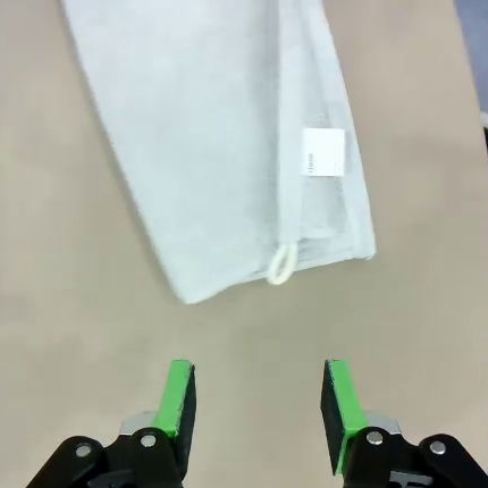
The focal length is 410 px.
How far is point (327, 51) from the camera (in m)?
0.252
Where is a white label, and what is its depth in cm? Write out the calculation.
Location: (324, 145)
Edge pixels: (323, 128), (323, 175)
Apparent span = 175 - 128 = 47 px
True span ≈ 3.1 cm
Depth = focal length * true span / apparent span = 410 * 3.1 / 47 = 27.0 cm
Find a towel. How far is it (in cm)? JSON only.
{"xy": [219, 95], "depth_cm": 26.0}
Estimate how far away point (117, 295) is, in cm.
30.6
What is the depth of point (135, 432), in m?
0.106
